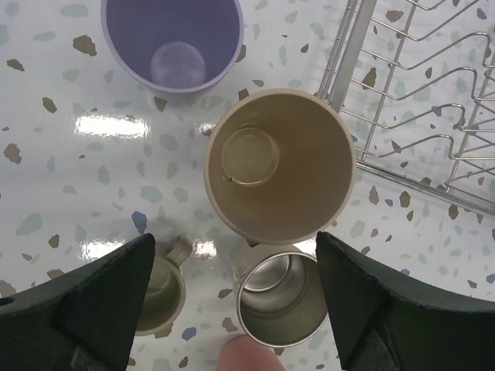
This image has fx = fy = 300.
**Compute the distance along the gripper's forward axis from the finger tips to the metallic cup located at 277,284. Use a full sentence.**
Along where the gripper points, the separation between its tips and the metallic cup located at 277,284 is 5.3 centimeters.

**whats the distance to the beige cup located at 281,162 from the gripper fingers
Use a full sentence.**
The gap from the gripper tips to the beige cup located at 281,162 is around 14.1 centimeters.

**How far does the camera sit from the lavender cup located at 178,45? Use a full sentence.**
The lavender cup located at 178,45 is at a depth of 26.5 centimeters.

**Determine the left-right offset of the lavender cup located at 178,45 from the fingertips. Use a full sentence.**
The left/right displacement of the lavender cup located at 178,45 relative to the tool tip is 5.6 centimeters to the left.

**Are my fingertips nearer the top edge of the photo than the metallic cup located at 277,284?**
Yes.

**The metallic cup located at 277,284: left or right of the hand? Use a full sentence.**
To center on the metallic cup located at 277,284, the arm must translate right.

